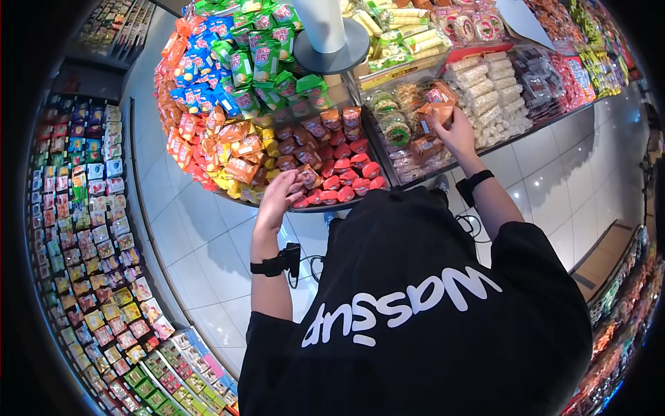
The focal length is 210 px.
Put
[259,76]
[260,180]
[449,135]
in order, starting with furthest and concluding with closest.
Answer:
[260,180] > [449,135] > [259,76]

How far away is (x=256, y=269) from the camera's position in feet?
1.228

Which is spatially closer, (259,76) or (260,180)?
(259,76)

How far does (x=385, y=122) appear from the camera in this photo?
584 millimetres

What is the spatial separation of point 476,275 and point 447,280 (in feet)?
0.131

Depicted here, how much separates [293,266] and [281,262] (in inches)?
1.19

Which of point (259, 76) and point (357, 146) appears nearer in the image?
point (259, 76)

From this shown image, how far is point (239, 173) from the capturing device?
0.535 meters

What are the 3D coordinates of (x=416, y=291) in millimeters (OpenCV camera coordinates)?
(84, 102, 233)

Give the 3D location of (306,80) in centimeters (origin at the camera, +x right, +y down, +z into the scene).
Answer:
(-8.4, -26.6, 38.9)

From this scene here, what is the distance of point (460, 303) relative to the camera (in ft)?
0.619

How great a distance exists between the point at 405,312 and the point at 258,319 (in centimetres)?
31.0

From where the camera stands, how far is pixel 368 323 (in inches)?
8.33

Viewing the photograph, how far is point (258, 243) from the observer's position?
0.371 meters

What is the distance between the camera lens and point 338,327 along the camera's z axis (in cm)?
22.9

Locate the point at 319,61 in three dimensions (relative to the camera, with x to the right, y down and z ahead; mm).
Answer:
(-59, -317, 386)

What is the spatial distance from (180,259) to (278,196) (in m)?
2.190

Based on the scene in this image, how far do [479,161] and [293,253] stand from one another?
1.501 feet

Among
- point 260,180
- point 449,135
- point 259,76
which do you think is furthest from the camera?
point 260,180

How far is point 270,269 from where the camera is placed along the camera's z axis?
0.383 meters

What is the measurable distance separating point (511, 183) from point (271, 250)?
6.286 ft

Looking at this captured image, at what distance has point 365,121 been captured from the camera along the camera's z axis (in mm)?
788
